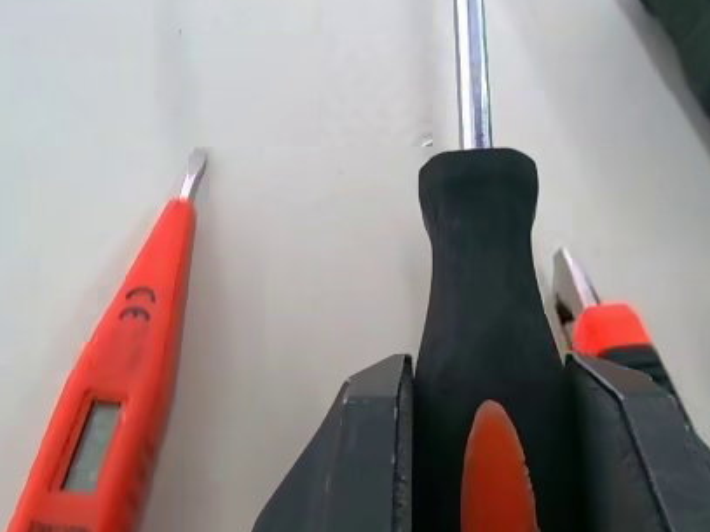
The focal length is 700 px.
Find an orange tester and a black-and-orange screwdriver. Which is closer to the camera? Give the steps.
Orange tester: pixel (81, 478), depth ≈ 10.7 cm
Black-and-orange screwdriver: pixel (477, 429), depth ≈ 8.1 cm
Depths: 8.1 < 10.7
Closer to the camera: black-and-orange screwdriver
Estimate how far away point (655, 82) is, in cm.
19.0
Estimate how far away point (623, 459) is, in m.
0.070
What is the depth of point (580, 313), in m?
0.141
